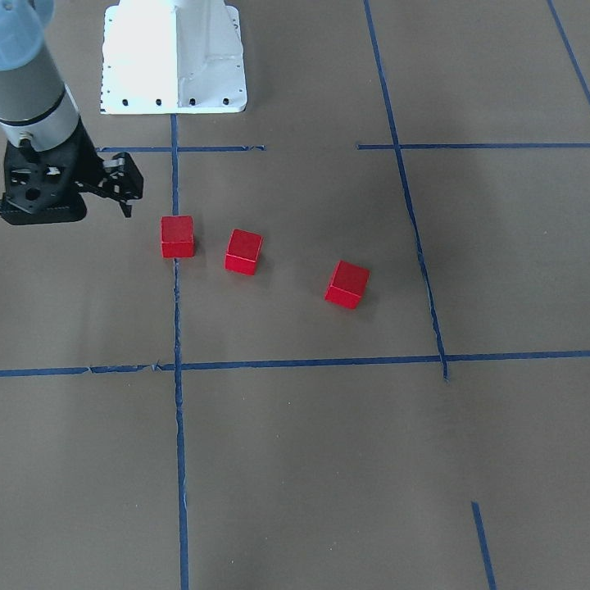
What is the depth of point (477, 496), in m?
0.778
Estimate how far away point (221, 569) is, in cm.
72.7
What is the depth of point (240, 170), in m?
0.981
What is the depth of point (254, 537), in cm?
74.4
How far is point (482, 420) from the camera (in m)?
0.818
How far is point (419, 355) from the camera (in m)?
0.858
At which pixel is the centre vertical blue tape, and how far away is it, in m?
(182, 473), 0.776 m
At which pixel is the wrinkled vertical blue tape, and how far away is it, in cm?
(402, 176), 99.7 cm
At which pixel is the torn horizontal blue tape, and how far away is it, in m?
(26, 372), 0.820 m
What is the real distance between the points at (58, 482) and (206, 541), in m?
0.212
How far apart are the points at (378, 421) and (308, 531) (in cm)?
18.3
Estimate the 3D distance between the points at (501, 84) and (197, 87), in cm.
58.7
